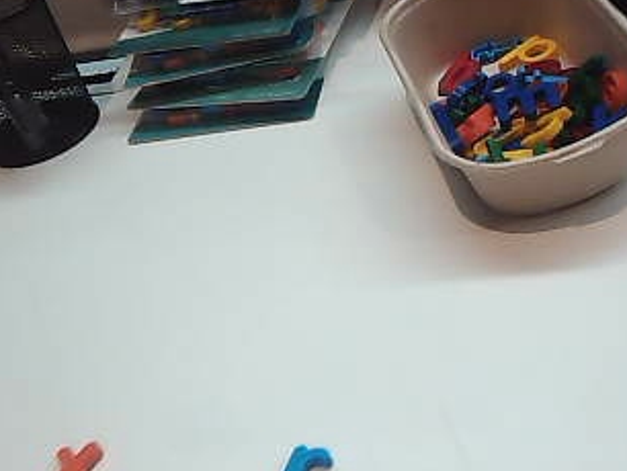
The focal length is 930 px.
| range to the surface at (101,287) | 50.6 centimetres |
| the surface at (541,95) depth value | 49.8 centimetres |
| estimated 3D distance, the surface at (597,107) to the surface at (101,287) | 27.6 centimetres |
